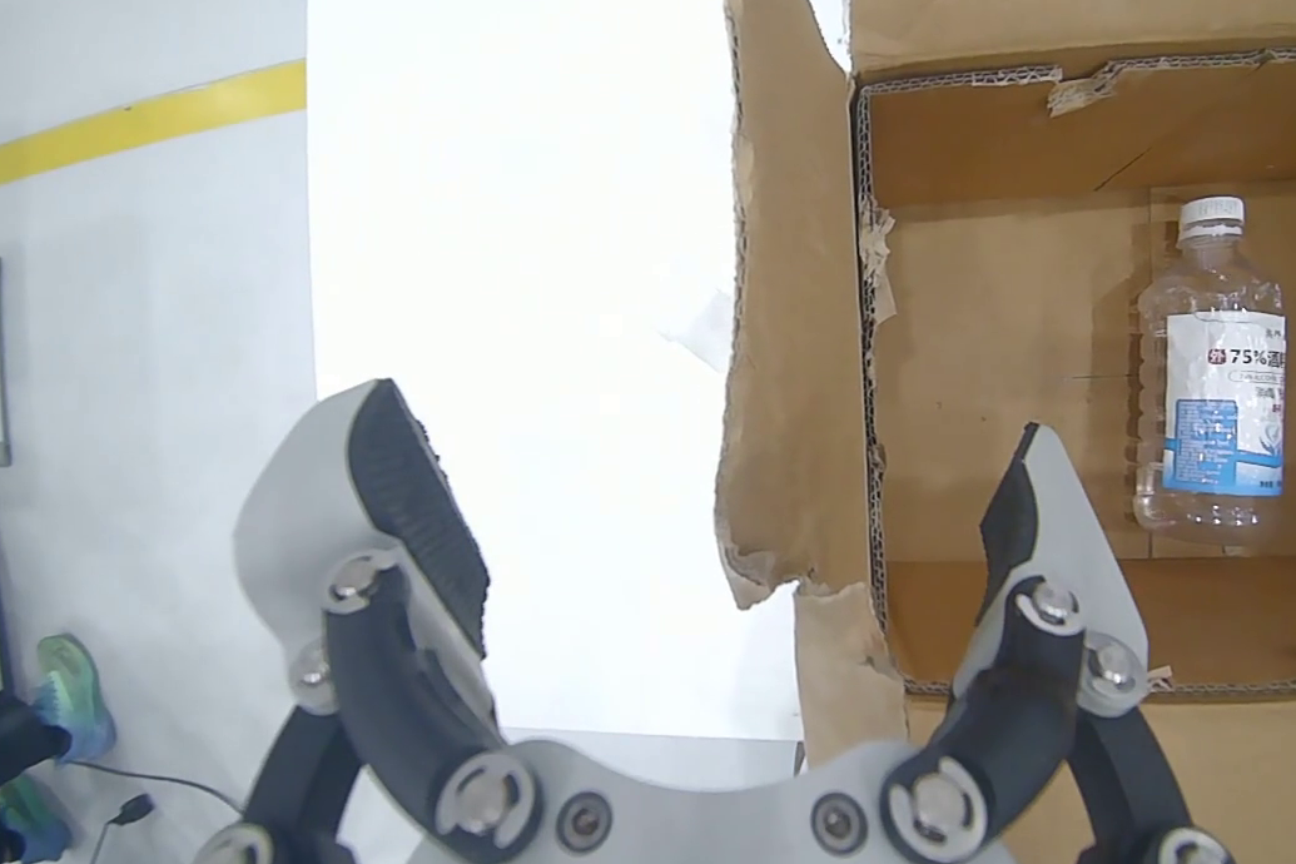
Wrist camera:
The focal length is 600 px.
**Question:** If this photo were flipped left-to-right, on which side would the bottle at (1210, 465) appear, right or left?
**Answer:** left

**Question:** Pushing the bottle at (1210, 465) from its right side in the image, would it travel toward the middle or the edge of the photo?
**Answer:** the middle

